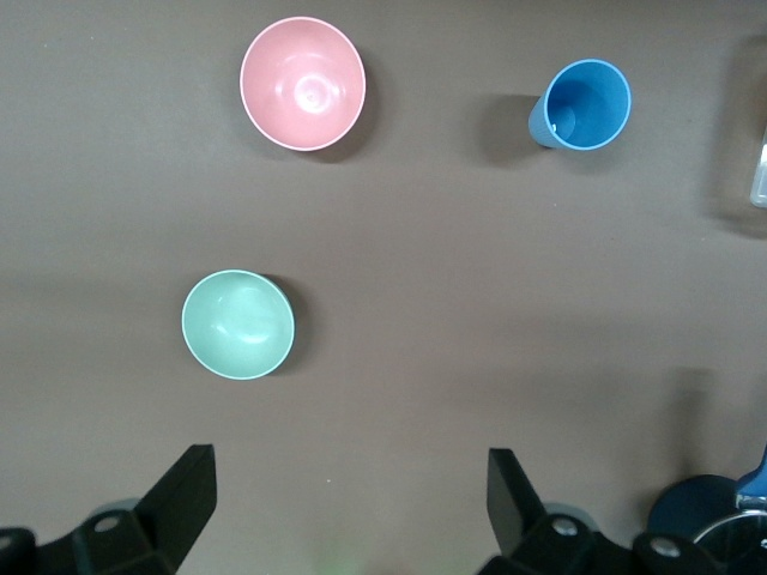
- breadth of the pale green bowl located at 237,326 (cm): 13
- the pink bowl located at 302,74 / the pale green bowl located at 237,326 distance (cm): 32
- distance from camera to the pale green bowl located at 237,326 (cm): 60
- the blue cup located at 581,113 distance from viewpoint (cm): 53
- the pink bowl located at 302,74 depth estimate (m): 0.53
